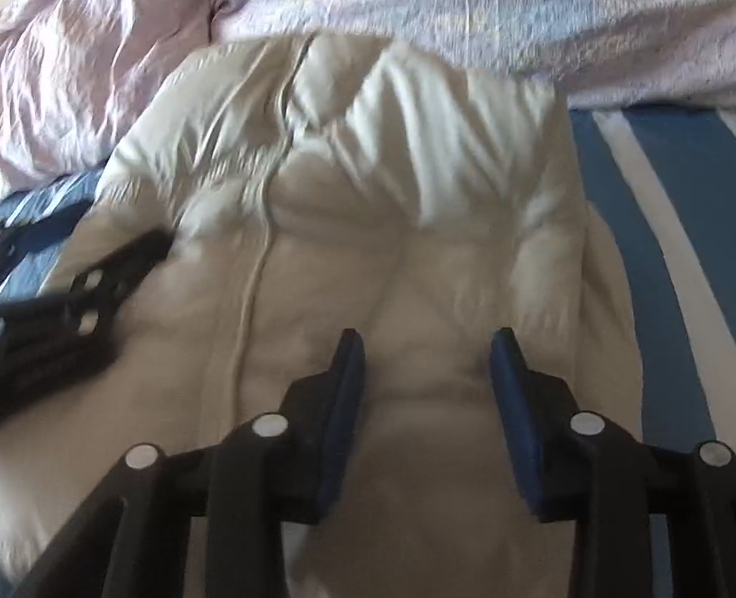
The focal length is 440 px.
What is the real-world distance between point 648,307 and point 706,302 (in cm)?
3.7

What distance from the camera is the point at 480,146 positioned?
5.44 inches

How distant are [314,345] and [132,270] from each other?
92 mm

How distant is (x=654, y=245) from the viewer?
220 mm

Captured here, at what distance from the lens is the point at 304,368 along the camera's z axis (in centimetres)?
12.5

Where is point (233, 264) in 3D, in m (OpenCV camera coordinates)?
(-0.049, -0.012, 0.155)

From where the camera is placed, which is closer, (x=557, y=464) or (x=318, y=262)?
(x=557, y=464)

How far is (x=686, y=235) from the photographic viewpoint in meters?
0.215

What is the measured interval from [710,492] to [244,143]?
0.191 meters

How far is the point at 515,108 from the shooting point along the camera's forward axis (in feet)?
0.445

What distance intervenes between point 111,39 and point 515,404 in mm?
525

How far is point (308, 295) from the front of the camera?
0.141 meters

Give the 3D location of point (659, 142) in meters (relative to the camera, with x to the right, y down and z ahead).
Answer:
(0.226, -0.117, 0.269)

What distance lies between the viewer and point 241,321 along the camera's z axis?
137mm

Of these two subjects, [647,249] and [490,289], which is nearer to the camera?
[490,289]

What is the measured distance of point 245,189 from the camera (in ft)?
0.547

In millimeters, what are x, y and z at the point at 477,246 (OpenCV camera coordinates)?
(36, -17, 142)

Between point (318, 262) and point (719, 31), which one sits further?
point (719, 31)

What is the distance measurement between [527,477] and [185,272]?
0.451ft

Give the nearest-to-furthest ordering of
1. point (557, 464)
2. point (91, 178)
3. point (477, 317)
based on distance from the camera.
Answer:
point (557, 464), point (477, 317), point (91, 178)

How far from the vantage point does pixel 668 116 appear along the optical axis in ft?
0.931

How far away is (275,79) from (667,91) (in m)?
0.319

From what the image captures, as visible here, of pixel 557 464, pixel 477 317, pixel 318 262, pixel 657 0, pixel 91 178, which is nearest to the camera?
pixel 557 464
